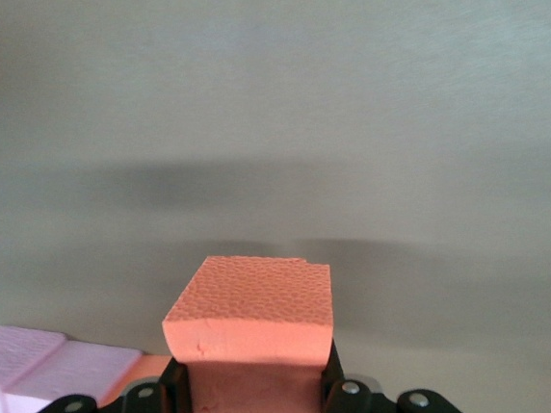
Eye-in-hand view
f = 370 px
pixel (88, 40) camera distance: 22.9 cm.
the orange cube seen at (251, 331) camera distance: 12.0 cm.
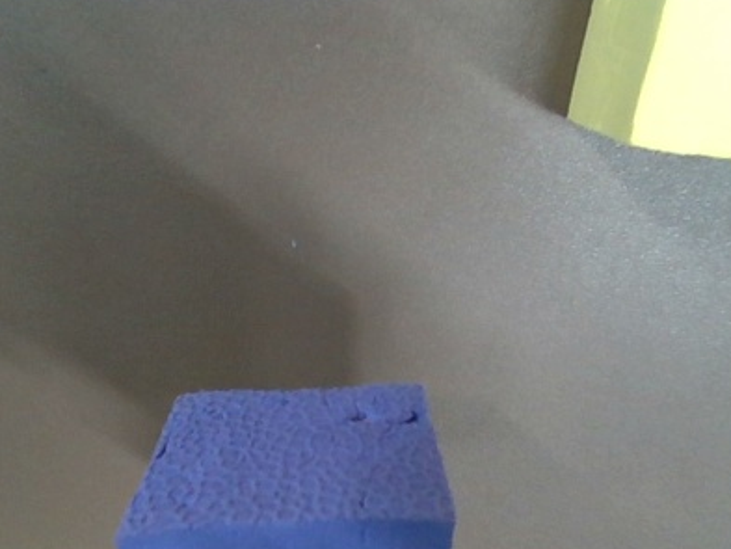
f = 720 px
pixel (224, 438) camera distance: 15.1 cm.
pixel (75, 330) camera distance: 22.0 cm.
